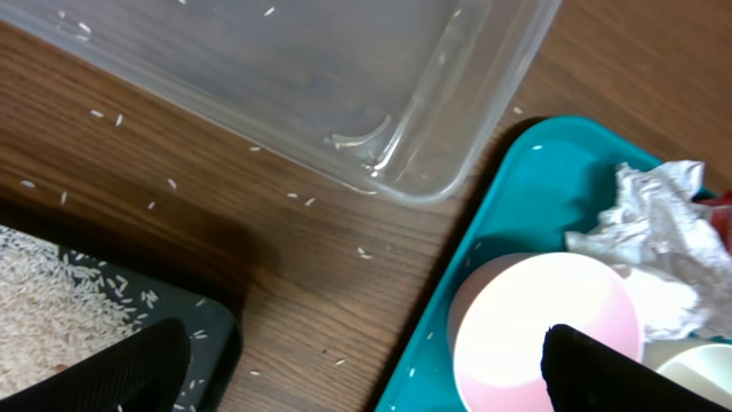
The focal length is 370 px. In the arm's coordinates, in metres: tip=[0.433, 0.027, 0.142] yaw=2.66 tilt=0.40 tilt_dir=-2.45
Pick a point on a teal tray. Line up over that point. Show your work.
Teal tray: at (553, 189)
Going straight down, the gripper lands at: (328, 238)
Gap right in the picture ~ 0.153 m
Gap up in the picture ~ 0.033 m
Picture right, in the arm's axes = (cos(yaw), sin(yaw)) = (cos(2.66), sin(2.66)) = (-0.886, 0.463)
Picture up, in the arm's axes = (-sin(yaw), cos(yaw)) = (-0.463, -0.886)
Move = gap right * picture right + gap up * picture up = 0.153 * (-0.886, 0.463) + 0.033 * (-0.463, -0.886) = (-0.151, 0.042) m
Goal = tip + move = (0.433, 0.027) + (-0.151, 0.042) = (0.282, 0.069) m
Length of the move = sqrt((-0.151)**2 + 0.042**2) = 0.157 m
Lined up to begin with (within 0.02 m)? 0.157 >= 0.02, so no
